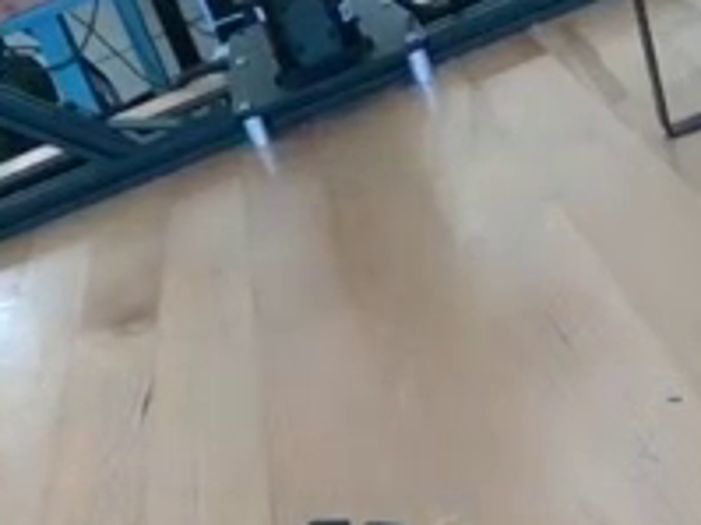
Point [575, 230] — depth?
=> About 48.2 cm from the camera.
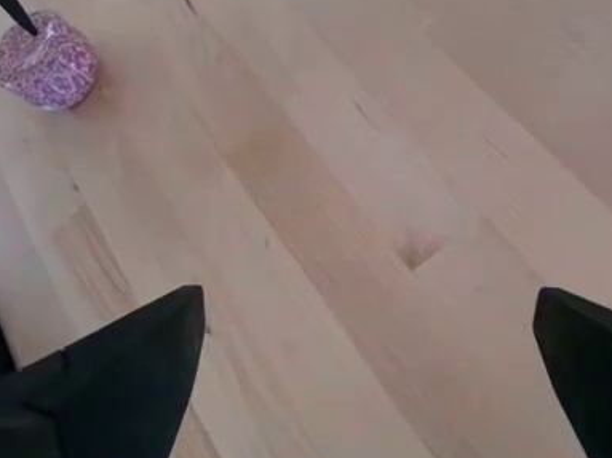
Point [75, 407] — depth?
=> About 6.3 cm from the camera.
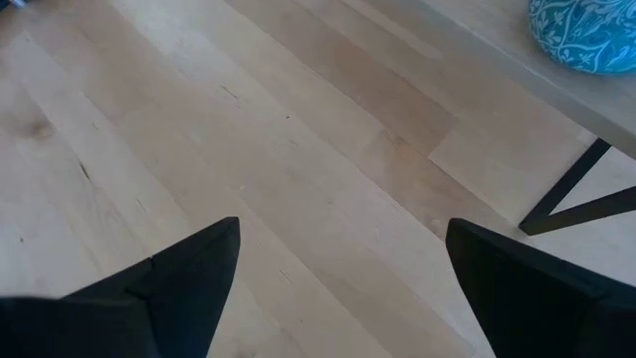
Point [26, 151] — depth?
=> About 35.4 cm from the camera.
